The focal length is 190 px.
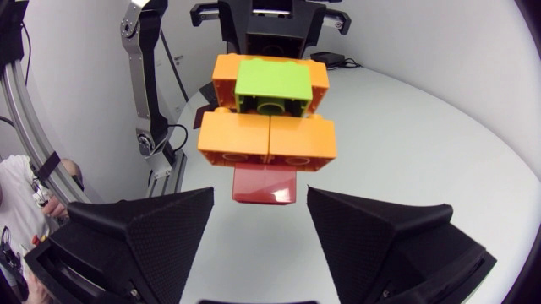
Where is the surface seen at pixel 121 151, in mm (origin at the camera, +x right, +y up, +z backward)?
(-1320, -85, -1439)

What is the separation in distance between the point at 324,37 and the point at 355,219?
1.365 m

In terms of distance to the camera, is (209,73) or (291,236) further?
(209,73)

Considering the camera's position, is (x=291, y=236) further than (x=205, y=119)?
Yes

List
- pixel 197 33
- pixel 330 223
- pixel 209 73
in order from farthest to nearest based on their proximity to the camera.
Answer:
pixel 209 73, pixel 197 33, pixel 330 223

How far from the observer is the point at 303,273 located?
8.53 inches

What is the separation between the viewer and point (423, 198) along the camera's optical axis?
0.237 meters

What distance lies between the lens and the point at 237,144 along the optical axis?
85 millimetres

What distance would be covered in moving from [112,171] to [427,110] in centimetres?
199.4

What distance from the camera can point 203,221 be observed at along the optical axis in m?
0.107

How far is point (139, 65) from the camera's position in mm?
310

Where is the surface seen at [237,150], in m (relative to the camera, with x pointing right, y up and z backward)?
(-0.011, -0.004, -0.084)

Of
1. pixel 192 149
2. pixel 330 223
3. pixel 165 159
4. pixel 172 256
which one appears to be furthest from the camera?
pixel 192 149

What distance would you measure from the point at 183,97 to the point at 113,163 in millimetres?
1707

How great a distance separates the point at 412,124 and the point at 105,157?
1899 millimetres

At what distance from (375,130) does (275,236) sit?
351 millimetres

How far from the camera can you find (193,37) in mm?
2306

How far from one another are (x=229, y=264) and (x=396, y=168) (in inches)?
13.82

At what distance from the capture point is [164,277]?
5.8 cm

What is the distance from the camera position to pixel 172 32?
221.9cm

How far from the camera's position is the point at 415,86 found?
57.1 centimetres

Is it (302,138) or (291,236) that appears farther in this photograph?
(291,236)

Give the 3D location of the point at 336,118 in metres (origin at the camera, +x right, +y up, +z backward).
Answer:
(0.208, 0.068, -0.521)
